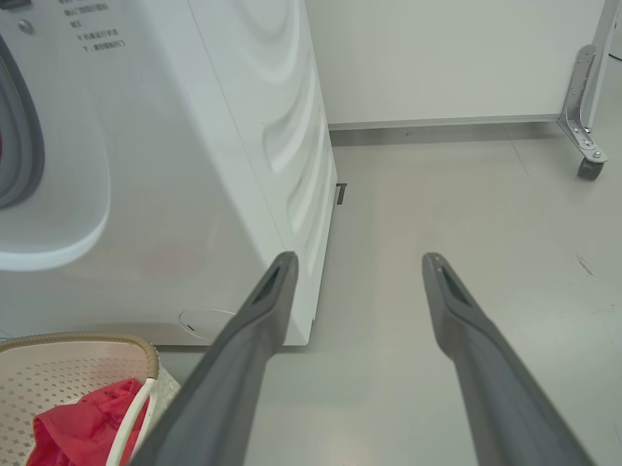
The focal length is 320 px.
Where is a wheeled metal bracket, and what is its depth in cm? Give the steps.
Location: (570, 122)
Opposite edges: (574, 65), (586, 178)
Size in pixels = √((586 - 574)² + (178 - 65)²) = 114 px
Physical size ≈ 24.6 cm
Distance = focal length × physical size / size in pixels = 320 × 24.6 / 114 = 69.1 cm
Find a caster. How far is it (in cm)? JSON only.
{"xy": [590, 169], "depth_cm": 65.3}
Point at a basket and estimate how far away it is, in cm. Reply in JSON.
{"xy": [37, 371], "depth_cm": 39.8}
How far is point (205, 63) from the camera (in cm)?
22.1
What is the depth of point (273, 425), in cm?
39.9
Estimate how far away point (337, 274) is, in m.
0.568
